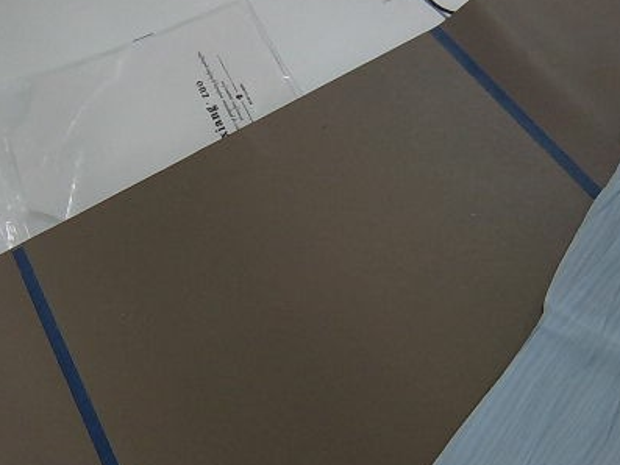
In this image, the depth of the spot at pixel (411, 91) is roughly 62.1 cm.
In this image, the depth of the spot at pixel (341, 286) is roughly 53.4 cm.
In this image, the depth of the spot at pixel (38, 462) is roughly 48.7 cm.
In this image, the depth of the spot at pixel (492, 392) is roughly 48.0 cm.
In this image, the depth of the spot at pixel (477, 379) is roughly 48.7 cm.
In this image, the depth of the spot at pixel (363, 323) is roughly 51.6 cm.
